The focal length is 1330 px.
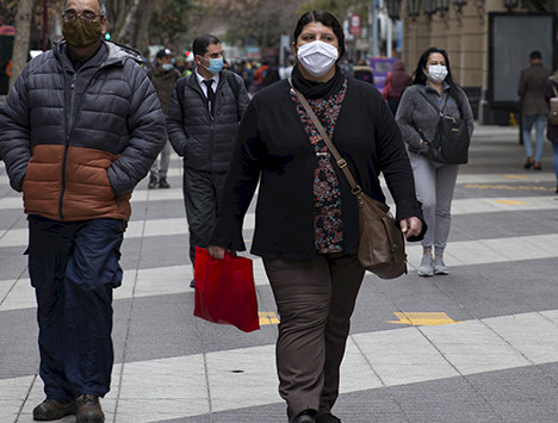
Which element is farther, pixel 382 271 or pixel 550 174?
pixel 550 174

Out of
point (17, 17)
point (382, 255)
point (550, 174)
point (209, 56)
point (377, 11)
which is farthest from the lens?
point (377, 11)

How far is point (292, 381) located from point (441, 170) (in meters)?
5.33

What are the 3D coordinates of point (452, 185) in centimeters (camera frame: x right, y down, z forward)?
(138, -21, 1065)

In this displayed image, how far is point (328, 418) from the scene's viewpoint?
5854 millimetres

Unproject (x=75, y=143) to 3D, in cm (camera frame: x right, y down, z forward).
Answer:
(-89, -30, 583)

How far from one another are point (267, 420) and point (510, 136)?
1038 inches

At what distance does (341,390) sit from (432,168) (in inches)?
164

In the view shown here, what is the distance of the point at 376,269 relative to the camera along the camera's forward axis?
18.4 feet

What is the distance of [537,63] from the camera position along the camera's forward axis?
69.4ft

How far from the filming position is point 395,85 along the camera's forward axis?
25.4 metres

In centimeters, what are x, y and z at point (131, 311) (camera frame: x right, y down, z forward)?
(-98, 67, 890)

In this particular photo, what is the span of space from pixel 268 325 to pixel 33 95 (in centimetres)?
303

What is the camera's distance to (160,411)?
243 inches

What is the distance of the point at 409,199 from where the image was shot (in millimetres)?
5762

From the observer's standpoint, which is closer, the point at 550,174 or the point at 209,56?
the point at 209,56

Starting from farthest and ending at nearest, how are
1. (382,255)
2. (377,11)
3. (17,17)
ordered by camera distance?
1. (377,11)
2. (17,17)
3. (382,255)

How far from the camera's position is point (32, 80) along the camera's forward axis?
19.4 ft

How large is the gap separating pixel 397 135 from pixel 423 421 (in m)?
1.32

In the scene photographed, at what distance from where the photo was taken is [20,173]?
19.4ft

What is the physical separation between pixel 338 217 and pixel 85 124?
3.91 ft

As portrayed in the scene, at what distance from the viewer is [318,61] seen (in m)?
5.58

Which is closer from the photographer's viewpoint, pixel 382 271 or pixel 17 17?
pixel 382 271
